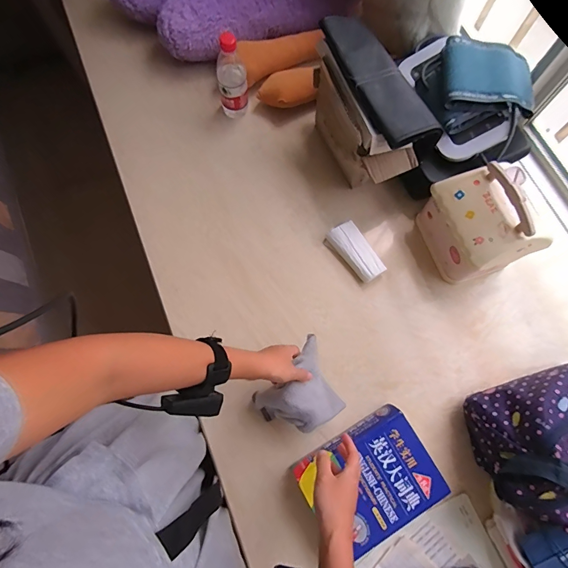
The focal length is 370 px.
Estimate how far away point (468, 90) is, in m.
0.666
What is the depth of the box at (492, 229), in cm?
69.4
